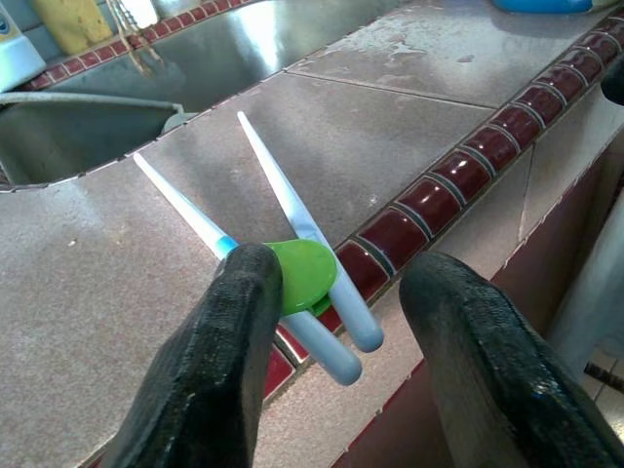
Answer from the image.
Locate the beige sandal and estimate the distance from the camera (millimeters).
I can't tell, because I don't see any beige sandal.

